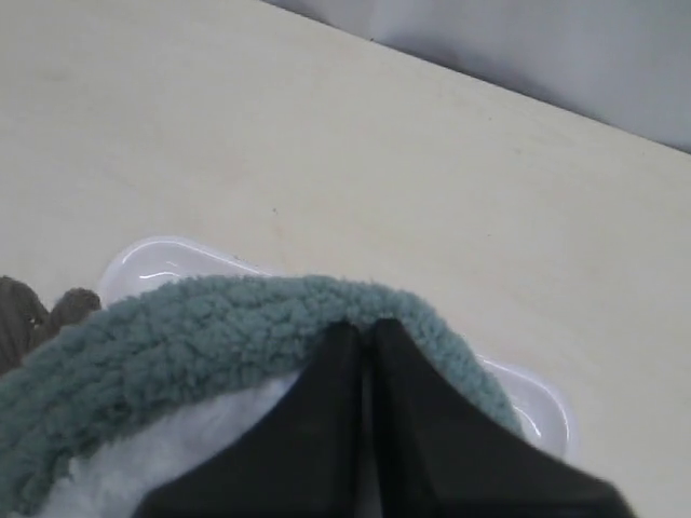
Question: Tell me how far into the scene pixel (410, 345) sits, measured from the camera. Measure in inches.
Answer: 4.0

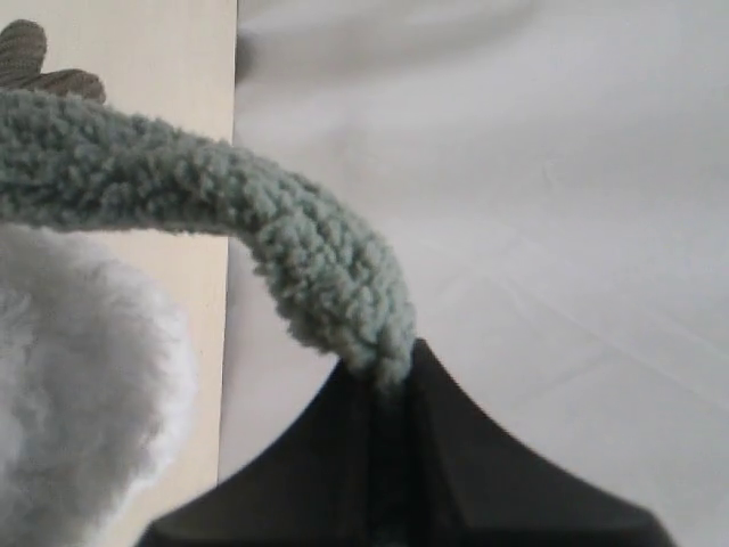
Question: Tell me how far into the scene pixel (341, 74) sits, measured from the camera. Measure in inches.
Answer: 18.3

